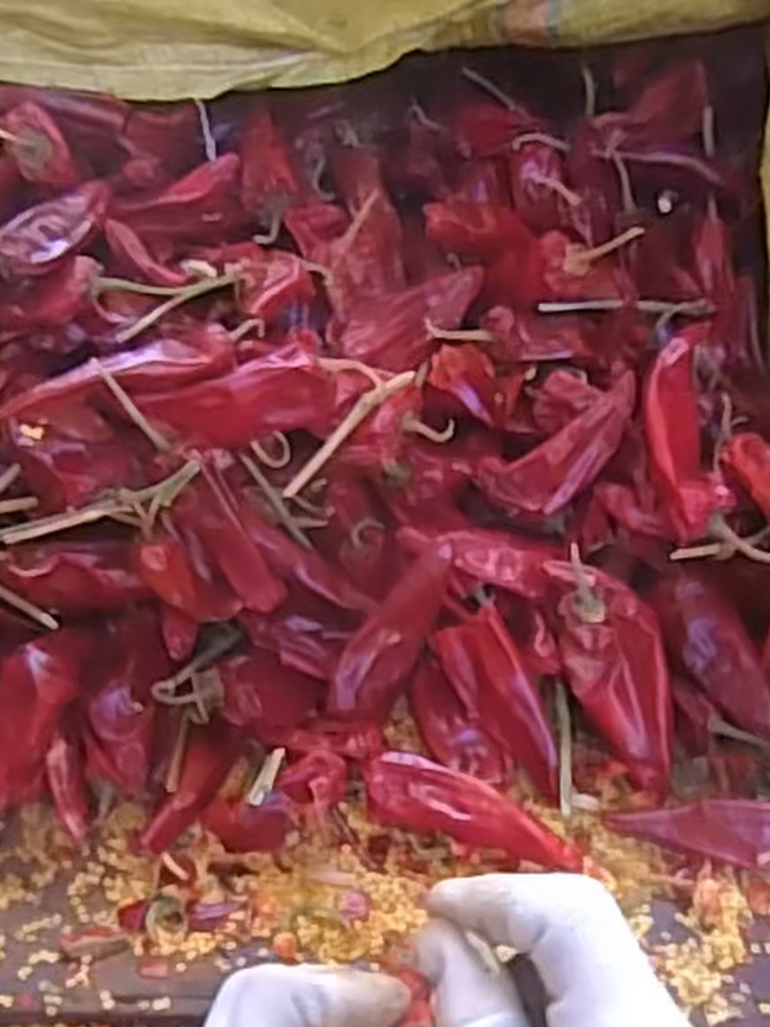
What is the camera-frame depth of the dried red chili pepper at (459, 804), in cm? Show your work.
Opposite edges: (365, 786), (580, 858)
Real span across the view ~ 8.8 cm
Span in the image = sqrt((580 - 365)**2 + (858 - 786)**2) = 227 px
Focal length ~ 1100 px
Distance from the camera = focal length * real span / span in the image = 1100 * 8.8 / 227 = 42.6 cm
